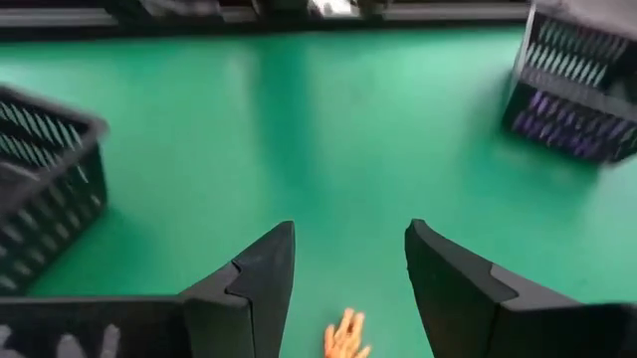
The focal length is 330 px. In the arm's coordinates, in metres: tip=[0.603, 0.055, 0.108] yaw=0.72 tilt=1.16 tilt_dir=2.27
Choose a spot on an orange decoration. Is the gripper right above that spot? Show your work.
Orange decoration: pixel (345, 337)
Where the gripper would land: (335, 320)
Error right in the picture: about 0.004 m
Error up in the picture: about -0.008 m
Picture right, in the arm's axes = (cos(yaw), sin(yaw)) = (cos(0.72), sin(0.72)) = (0.752, 0.659)
Picture up, in the arm's axes = (-sin(yaw), cos(yaw)) = (-0.659, 0.752)
Move = error right * picture right + error up * picture up = 0.004 * (0.752, 0.659) + (-0.008) * (-0.659, 0.752) = (0.008, -0.003) m
Goal = tip + move = (0.603, 0.055) + (0.008, -0.003) = (0.611, 0.052) m
Length of the move = sqrt(0.008^2 + (-0.003)^2) = 0.009 m
Lined up (within 0.02 m)? 0.009 < 0.02, so yes
